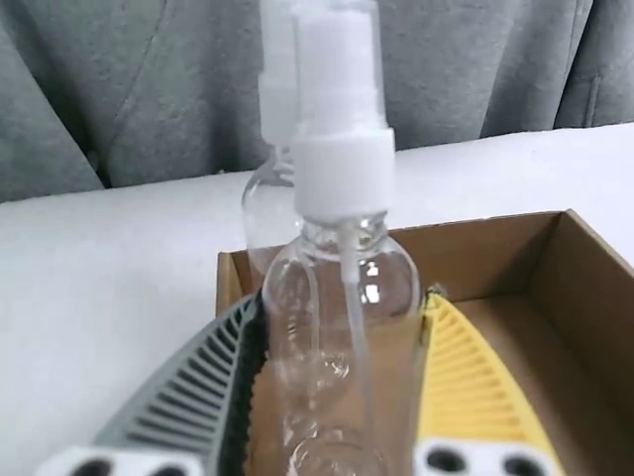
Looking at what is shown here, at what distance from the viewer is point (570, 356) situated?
8.22 inches

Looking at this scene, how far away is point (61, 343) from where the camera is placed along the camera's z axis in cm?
22.5

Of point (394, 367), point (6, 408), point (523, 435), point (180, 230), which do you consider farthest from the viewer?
point (180, 230)

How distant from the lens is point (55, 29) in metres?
0.286

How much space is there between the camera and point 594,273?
0.188 metres

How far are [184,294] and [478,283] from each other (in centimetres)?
15.9

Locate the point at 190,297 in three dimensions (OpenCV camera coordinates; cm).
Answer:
(-7.1, 3.2, 24.8)

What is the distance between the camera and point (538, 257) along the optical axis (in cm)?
22.0

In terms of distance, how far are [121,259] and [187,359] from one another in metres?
0.197

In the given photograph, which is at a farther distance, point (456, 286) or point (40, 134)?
point (40, 134)

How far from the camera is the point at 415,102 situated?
34.7cm

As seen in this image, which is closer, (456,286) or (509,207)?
(456,286)

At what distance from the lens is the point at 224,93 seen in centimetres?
32.0

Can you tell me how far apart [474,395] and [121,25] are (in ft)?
0.991

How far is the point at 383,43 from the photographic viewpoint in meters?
0.314

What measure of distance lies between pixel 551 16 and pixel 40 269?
388mm

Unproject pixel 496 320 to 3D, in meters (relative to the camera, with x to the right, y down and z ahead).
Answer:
(0.090, 0.041, 0.225)

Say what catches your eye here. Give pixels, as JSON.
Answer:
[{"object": "clear bottle", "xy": [337, 347]}]
